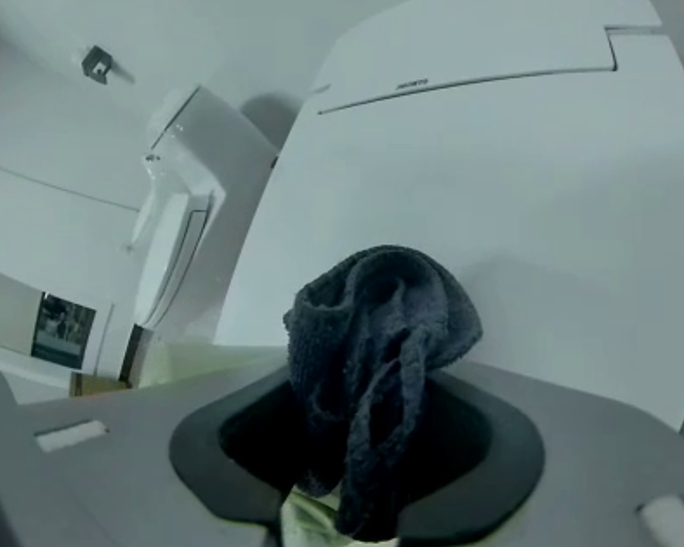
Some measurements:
Tell me how far into the scene the surface at (x=162, y=419) sits, measured from the camera.
=> 0.059 m.
hey which is further back, the surface at (x=155, y=113) or the surface at (x=391, y=322)
=> The surface at (x=155, y=113).
Is distance camera to the surface at (x=349, y=197) smaller than 0.095 m? (Y/N)
=> N.
How far does the camera sit from the surface at (x=365, y=209)?
=> 0.198 m.
Depth estimate for the surface at (x=363, y=332), please.
=> 0.088 m.
distance camera the surface at (x=556, y=363)
=> 0.103 m.
If I drew a straight line from the surface at (x=391, y=322) to the surface at (x=162, y=419), how long would it be?
=> 0.072 m.
